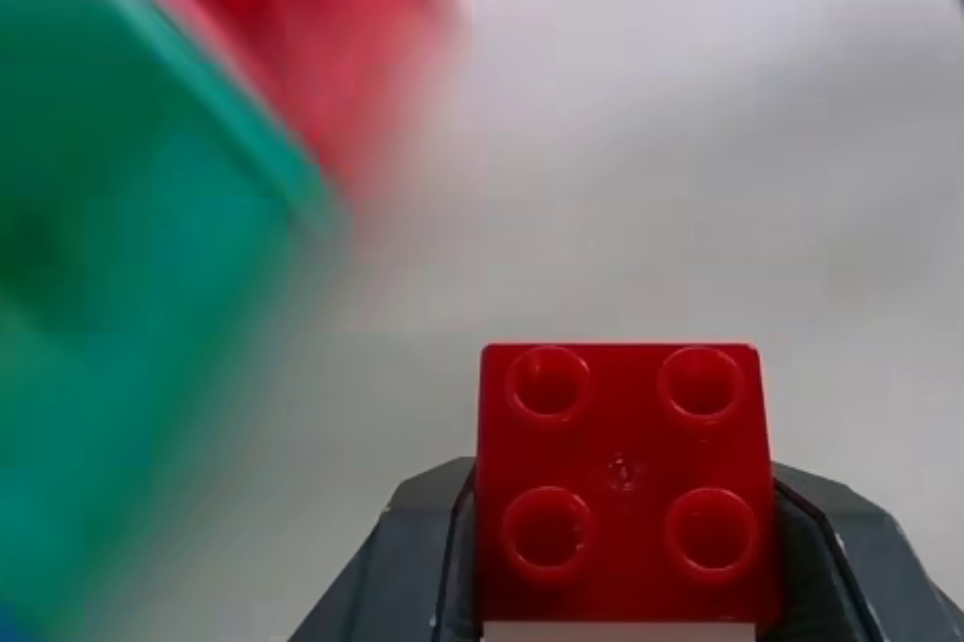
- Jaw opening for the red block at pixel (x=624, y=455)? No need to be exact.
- roughly 3 centimetres
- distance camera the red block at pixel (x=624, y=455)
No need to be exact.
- Roughly 9 centimetres from the viewpoint.
